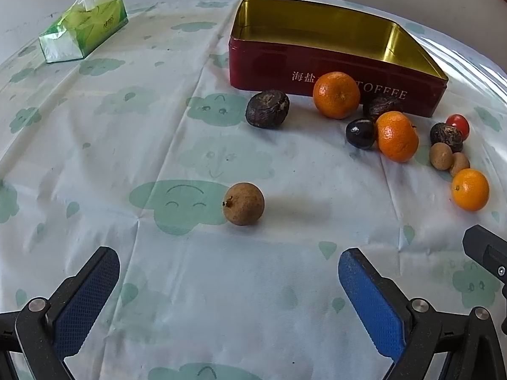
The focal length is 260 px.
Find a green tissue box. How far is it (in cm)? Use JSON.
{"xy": [84, 22], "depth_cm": 29.4}
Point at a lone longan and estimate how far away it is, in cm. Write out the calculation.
Location: (242, 204)
Opposite edges: (222, 204), (265, 204)
Apparent size = 265 − 222 = 43 px
True size ≈ 2.4 cm
Distance from the camera = focal length × true size / apparent size = 260 × 2.4 / 43 = 14.5 cm
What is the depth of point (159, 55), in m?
0.293
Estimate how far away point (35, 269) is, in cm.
13.3
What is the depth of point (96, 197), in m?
0.169
